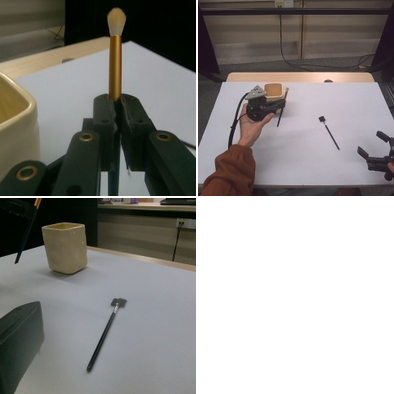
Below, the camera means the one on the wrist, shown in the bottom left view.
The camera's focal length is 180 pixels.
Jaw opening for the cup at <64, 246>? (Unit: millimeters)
Around 96 millimetres
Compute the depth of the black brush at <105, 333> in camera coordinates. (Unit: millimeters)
Around 255 millimetres
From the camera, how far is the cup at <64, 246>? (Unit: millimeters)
Around 401 millimetres
